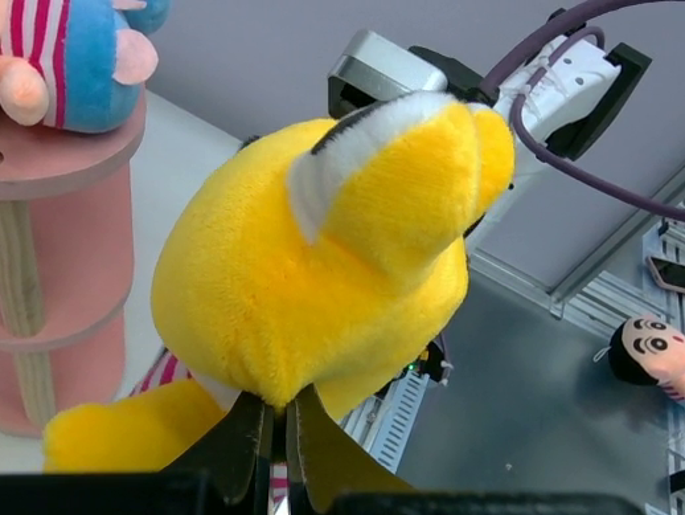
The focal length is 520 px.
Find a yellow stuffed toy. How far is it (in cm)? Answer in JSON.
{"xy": [312, 265], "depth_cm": 12.2}
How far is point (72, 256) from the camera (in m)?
0.466
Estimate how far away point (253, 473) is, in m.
0.077
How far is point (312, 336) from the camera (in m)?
0.123
